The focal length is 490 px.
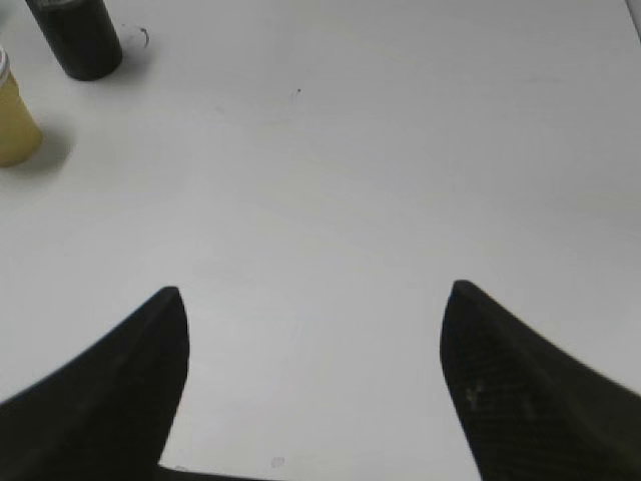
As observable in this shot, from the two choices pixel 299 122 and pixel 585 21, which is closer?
pixel 299 122

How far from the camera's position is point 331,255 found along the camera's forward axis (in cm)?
36.8

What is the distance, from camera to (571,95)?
0.450 metres

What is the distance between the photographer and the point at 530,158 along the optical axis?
1.361ft

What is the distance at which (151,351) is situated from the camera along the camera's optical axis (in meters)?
0.096

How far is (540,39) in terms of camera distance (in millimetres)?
487

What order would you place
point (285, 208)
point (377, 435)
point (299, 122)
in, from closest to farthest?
point (377, 435) → point (285, 208) → point (299, 122)

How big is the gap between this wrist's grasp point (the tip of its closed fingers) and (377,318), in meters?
0.230

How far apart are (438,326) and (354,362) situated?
2.53 inches

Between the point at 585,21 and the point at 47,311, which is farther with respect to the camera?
the point at 585,21

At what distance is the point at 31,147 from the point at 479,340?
0.418 metres

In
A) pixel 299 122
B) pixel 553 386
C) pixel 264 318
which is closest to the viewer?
pixel 553 386

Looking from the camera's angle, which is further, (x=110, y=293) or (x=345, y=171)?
(x=345, y=171)

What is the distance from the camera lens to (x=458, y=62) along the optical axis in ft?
1.548

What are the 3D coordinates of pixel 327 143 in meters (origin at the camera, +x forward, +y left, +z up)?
(0.421, -0.004, 0.067)

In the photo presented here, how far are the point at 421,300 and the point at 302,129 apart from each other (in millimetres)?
180

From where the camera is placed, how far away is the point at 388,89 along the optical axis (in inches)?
17.85

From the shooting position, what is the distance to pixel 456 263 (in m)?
0.366

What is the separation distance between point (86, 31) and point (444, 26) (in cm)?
33.2

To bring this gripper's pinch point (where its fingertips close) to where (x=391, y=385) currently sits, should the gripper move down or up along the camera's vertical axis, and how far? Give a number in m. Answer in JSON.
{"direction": "down", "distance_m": 0.081}

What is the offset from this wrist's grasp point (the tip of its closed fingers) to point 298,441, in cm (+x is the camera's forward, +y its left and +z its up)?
(18.3, 1.3, -10.9)

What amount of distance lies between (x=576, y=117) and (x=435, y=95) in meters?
0.124

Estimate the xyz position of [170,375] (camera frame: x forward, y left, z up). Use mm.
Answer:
(106, 33, -33)

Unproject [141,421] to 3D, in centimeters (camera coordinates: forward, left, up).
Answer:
(9.2, 3.3, -3.7)

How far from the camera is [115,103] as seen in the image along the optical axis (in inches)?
17.38

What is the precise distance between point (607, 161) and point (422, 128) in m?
0.155

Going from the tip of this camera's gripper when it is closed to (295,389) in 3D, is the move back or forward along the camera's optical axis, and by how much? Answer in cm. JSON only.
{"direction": "forward", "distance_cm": 19.8}
